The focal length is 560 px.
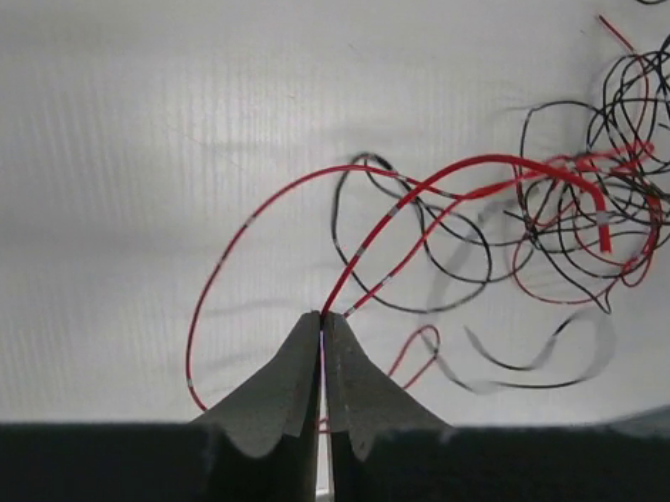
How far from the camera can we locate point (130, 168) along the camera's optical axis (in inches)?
8.54

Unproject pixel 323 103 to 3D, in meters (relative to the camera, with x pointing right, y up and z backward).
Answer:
(-0.006, 0.063, -0.240)

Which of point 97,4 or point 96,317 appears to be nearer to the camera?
point 97,4

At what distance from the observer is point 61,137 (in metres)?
0.206

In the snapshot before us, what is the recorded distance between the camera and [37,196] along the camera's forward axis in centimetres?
20.7

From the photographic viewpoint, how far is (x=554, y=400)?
33.1 centimetres

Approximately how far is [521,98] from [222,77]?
147mm

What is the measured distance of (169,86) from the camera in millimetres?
216

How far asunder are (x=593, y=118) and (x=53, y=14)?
0.257 metres

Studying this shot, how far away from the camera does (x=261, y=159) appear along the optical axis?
235 millimetres

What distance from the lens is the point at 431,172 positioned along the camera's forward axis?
26.6cm

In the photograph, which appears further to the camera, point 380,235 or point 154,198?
point 380,235

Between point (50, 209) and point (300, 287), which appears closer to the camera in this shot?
point (50, 209)

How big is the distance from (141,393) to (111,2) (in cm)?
15.9

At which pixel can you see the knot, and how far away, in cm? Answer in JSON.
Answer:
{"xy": [616, 187], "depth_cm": 30.8}

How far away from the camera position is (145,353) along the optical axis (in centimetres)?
23.6

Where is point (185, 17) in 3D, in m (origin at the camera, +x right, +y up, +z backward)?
(-0.059, 0.090, -0.212)

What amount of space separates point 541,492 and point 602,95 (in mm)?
308

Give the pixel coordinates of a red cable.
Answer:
(441,172)
